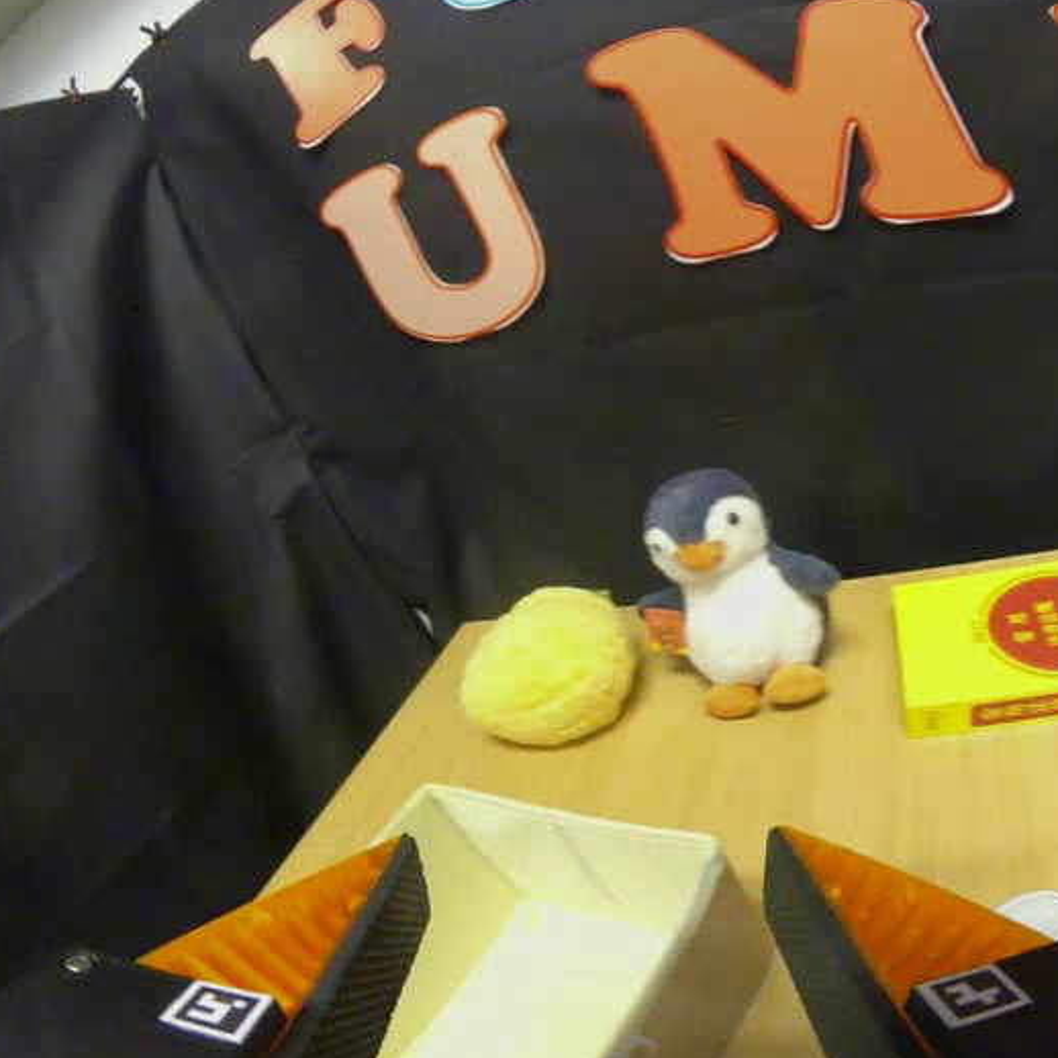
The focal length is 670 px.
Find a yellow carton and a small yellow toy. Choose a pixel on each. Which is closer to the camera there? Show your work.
Yellow carton: pixel (1048, 640), depth: about 43.0 cm
Small yellow toy: pixel (550, 675), depth: about 54.8 cm
Depths: 43.0 < 54.8
Answer: yellow carton
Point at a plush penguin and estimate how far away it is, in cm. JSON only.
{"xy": [750, 589], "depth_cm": 52.0}
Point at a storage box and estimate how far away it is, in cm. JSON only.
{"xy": [595, 950], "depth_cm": 37.3}
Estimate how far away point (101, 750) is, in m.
0.737
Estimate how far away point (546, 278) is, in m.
0.680
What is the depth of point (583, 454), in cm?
81.0
